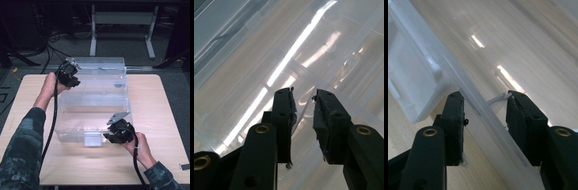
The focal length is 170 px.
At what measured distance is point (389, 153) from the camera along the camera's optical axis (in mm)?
158

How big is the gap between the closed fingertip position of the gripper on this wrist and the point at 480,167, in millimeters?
81

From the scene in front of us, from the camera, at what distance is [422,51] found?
0.087 metres

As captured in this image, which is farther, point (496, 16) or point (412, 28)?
point (496, 16)

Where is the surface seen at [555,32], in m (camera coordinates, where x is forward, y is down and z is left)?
(0.239, -0.084, -0.097)

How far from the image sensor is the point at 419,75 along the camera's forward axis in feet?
0.376

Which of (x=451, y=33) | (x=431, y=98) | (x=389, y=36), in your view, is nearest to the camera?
(x=431, y=98)

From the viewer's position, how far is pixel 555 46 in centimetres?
22.9

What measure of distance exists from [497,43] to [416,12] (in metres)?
0.141

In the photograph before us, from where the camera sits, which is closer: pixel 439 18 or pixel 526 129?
pixel 526 129

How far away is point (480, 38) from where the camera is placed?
0.221 m

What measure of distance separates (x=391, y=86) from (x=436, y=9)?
15.5cm

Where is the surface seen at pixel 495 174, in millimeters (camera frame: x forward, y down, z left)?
(163, 75, -11)

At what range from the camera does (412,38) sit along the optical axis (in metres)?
0.089

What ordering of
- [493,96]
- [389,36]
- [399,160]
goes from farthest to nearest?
[493,96] > [389,36] > [399,160]

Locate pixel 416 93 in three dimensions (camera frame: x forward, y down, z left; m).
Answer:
(0.121, -0.001, 0.048)

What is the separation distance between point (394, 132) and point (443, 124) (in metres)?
0.120

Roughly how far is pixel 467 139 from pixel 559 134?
0.115 m

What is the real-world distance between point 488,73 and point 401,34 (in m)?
0.107

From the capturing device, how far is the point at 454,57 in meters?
0.206

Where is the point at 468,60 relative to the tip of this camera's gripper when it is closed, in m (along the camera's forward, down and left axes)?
(0.094, -0.048, 0.019)

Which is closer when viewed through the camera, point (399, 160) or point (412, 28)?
point (399, 160)

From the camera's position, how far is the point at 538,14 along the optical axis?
24.8 centimetres

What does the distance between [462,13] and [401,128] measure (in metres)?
0.169

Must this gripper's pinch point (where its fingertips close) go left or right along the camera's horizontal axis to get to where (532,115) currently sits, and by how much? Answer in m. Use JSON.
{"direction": "right", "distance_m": 0.021}

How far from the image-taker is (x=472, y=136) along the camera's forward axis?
173 millimetres

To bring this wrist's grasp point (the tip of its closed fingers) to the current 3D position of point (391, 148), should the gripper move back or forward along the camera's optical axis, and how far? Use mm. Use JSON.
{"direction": "forward", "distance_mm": 47}
